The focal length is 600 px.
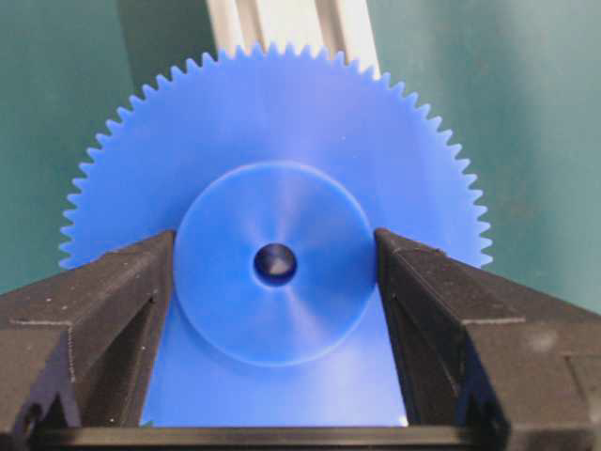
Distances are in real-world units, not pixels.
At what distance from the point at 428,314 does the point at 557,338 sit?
2.6cm

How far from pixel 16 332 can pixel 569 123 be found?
186 millimetres

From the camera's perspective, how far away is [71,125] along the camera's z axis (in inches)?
9.08

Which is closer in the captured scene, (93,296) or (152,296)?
(93,296)

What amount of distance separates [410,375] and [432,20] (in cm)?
14.0

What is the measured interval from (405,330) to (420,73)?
0.12m

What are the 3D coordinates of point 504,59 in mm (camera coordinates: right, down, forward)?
(74, -56, 206)

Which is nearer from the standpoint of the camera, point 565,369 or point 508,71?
point 565,369

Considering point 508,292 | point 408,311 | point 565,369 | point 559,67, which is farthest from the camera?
point 559,67

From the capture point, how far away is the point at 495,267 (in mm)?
218

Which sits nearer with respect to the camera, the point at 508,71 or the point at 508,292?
the point at 508,292

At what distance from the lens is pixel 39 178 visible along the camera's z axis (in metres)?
0.24

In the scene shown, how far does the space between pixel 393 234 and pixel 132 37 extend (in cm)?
12.8

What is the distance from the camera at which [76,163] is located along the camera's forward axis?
234 mm

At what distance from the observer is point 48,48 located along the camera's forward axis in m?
0.23

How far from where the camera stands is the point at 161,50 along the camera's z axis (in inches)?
8.65

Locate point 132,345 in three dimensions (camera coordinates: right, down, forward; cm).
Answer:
(-3.6, 2.9, 13.8)

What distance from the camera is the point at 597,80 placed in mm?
202

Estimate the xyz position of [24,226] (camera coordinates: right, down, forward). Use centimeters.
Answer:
(-10.8, 0.2, 24.2)

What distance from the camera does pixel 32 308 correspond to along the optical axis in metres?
0.10

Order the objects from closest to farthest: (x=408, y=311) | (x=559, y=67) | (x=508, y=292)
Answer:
(x=508, y=292) → (x=408, y=311) → (x=559, y=67)

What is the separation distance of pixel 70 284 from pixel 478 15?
165mm

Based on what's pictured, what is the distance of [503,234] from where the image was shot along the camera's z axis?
0.22 m
